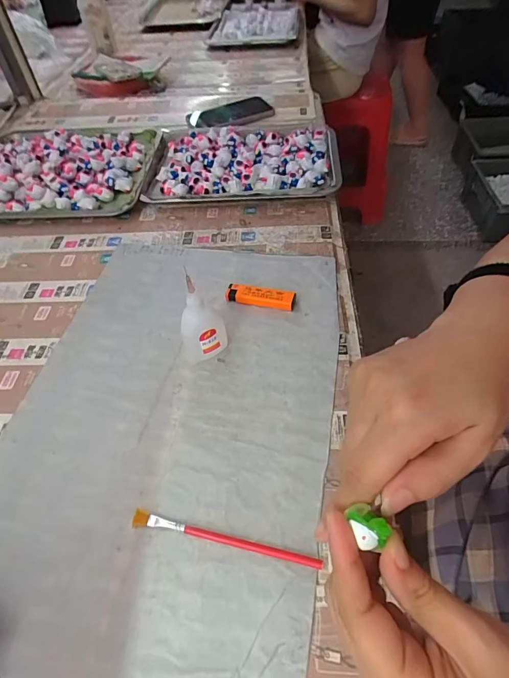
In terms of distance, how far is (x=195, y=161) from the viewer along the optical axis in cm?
61.9

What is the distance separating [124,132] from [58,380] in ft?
1.631

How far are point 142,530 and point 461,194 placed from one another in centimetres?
187.6

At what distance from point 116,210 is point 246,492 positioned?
0.446 metres

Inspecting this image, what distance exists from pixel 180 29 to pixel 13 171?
0.889 m

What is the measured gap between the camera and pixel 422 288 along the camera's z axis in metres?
1.436

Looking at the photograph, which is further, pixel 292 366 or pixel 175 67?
pixel 175 67

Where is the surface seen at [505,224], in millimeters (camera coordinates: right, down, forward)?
(992, -454, 1545)

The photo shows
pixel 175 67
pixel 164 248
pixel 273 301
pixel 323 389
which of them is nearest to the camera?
pixel 323 389

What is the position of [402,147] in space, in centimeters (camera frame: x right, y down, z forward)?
(71.2, -92.1, 187.3)

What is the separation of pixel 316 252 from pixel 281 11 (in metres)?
1.115

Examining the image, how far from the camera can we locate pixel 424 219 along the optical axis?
1.629m

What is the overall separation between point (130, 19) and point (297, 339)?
1442 millimetres

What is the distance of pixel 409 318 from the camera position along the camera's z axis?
1.361 metres

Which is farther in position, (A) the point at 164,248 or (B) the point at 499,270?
(A) the point at 164,248

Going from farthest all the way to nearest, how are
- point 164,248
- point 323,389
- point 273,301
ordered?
point 164,248, point 273,301, point 323,389

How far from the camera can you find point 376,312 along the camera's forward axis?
1.387 metres

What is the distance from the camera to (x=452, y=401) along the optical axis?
17.6cm

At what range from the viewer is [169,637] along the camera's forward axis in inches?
10.53

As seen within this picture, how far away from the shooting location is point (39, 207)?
576 mm

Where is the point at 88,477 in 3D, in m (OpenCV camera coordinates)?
(-0.145, 0.121, 0.342)

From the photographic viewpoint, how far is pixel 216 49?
103.8cm

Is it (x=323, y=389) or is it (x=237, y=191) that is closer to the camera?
(x=323, y=389)
